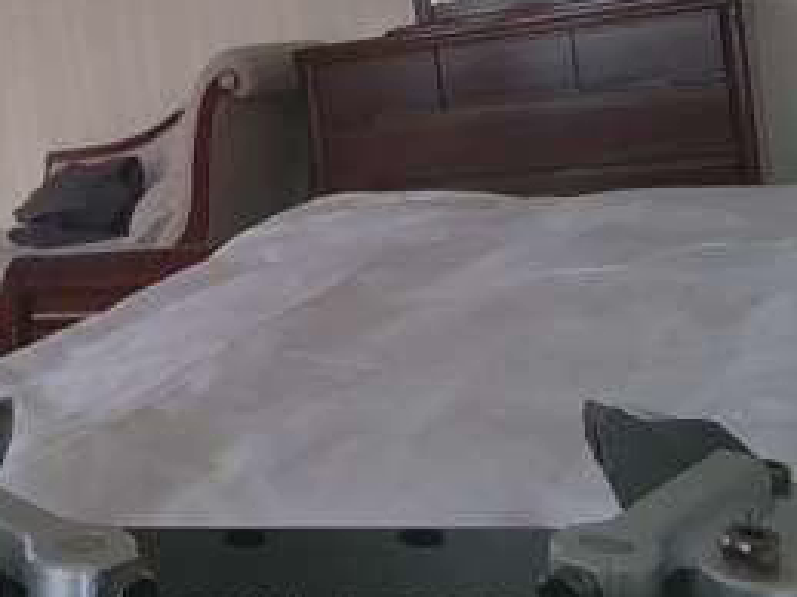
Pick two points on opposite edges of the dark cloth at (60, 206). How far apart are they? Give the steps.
True span ≈ 40.5 cm
Opposite edges: (16, 213), (141, 194)
Span in the image = √((141 - 16)² + (213 - 194)²) = 126 px
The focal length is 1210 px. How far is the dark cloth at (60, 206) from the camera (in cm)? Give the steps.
Distance from the camera = focal length · true span / span in the image = 1210 · 40.5 / 126 = 388.9 cm
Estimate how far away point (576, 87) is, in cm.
306.5
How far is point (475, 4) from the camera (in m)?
3.599
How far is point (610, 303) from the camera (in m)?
0.948
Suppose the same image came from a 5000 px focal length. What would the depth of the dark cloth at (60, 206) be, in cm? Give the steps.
Distance from the camera = focal length · true span / span in the image = 5000 · 40.5 / 126 = 1607.1 cm
